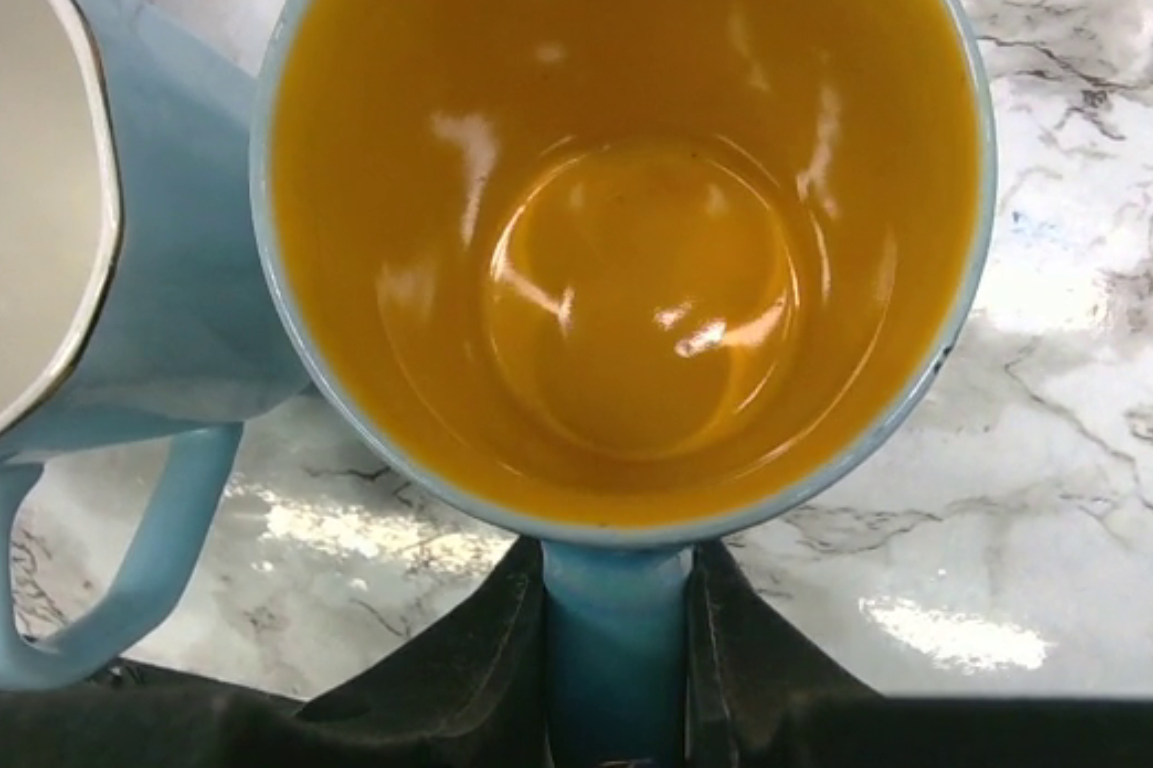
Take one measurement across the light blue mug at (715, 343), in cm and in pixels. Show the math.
Actual size ≈ 7.3 cm
Opposite edges: (294, 343), (953, 343)
Size in pixels = 953 − 294 = 659 px
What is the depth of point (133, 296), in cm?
11.4
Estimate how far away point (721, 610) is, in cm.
10.2
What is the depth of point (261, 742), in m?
0.040
